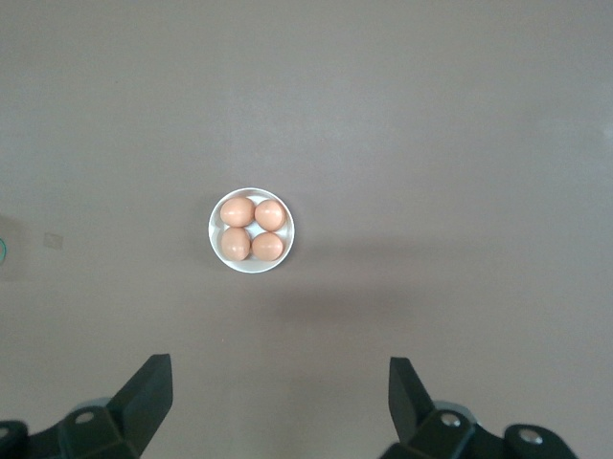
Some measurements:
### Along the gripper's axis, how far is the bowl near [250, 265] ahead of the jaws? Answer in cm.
36.2 cm

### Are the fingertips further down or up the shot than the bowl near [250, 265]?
down

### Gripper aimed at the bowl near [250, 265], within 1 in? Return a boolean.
false

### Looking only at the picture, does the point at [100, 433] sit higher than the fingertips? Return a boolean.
false

